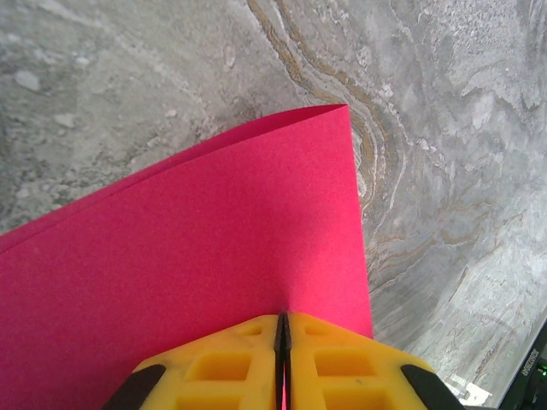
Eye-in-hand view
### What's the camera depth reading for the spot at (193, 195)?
2.7 inches

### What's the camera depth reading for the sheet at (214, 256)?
2.9 inches

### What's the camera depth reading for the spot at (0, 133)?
1.9 inches

